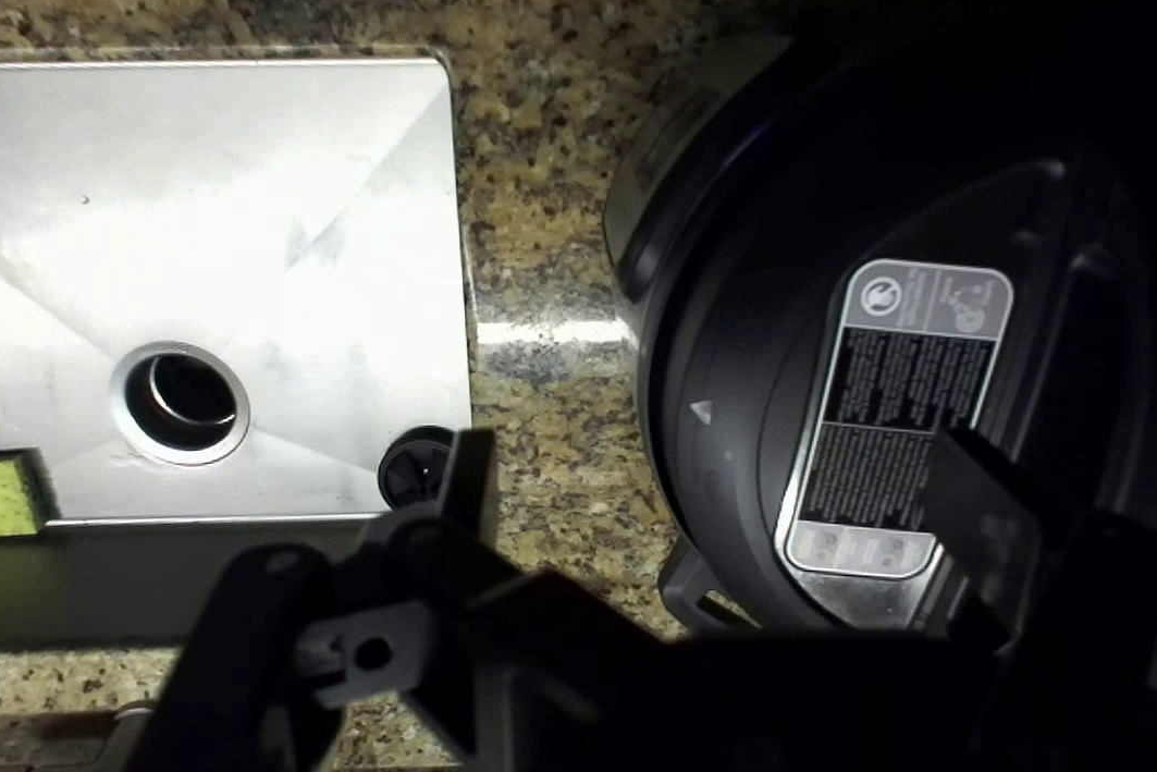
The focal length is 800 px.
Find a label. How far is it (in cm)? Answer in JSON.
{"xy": [923, 321], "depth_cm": 22.9}
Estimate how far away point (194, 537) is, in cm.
70.1
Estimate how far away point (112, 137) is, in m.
0.578
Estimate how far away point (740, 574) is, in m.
0.270
